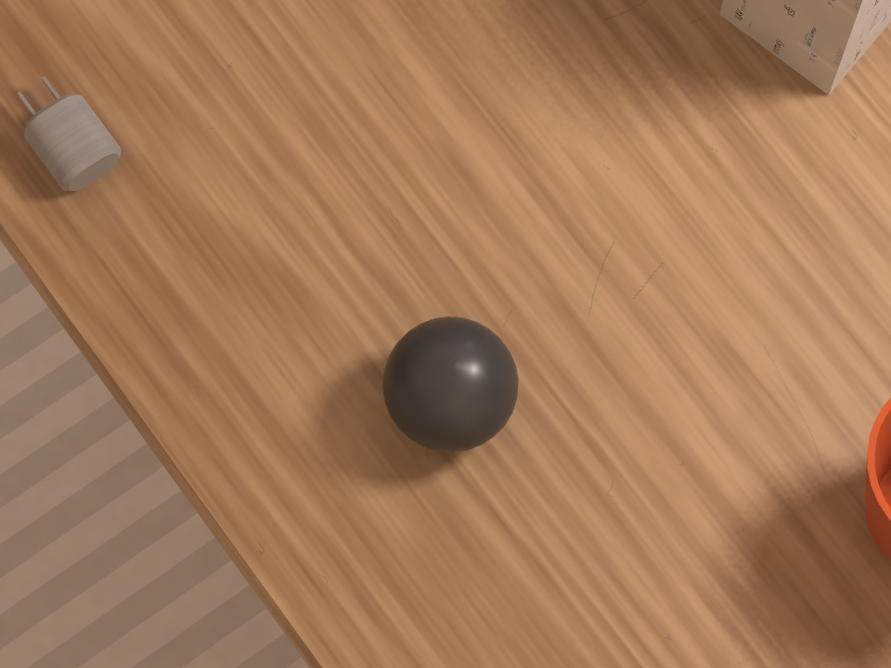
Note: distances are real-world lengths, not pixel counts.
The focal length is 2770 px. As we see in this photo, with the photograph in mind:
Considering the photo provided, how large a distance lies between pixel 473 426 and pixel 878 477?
172 millimetres

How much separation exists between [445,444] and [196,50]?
224 mm

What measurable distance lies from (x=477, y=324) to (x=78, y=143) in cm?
19.3

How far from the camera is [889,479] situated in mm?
1171

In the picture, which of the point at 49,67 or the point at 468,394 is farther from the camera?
the point at 49,67

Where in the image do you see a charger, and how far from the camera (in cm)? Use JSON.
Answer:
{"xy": [71, 140], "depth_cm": 119.5}

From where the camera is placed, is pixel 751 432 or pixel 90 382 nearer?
pixel 751 432

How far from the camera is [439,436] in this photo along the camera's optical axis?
1138 mm

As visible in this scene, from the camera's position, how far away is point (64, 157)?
1193 millimetres

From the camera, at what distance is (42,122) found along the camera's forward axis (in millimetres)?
1198

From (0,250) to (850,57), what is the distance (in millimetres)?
1066

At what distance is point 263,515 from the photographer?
45.98 inches

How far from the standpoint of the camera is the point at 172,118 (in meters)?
1.224

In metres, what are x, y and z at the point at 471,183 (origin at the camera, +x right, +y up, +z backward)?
(0.012, 0.066, -1.216)

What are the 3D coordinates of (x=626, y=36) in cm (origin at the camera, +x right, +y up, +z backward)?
(8.1, 13.3, -123.8)

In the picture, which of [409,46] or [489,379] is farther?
[409,46]

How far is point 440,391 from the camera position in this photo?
1129mm

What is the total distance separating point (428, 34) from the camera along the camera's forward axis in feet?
4.061
